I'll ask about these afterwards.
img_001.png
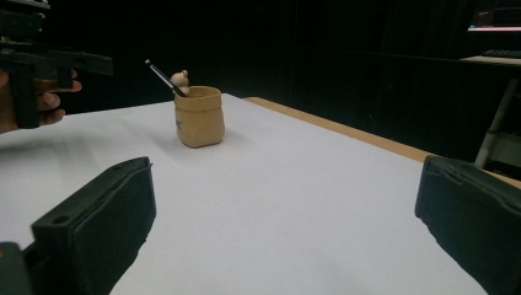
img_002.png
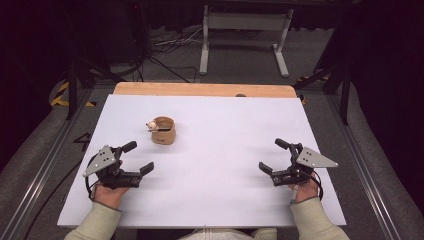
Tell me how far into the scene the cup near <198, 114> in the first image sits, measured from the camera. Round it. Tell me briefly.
Looks like 15 in.
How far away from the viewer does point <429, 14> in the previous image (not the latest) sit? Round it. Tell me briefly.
Estimated at 58 in.
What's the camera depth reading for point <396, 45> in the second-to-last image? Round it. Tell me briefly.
I'd estimate 62 in.
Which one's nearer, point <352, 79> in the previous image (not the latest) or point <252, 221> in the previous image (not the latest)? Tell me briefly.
I'd say point <252, 221> in the previous image (not the latest).
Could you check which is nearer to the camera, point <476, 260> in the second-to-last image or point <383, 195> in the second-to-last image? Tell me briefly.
Closer: point <476, 260> in the second-to-last image
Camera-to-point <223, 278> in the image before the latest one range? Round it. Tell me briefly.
8 in from the camera.
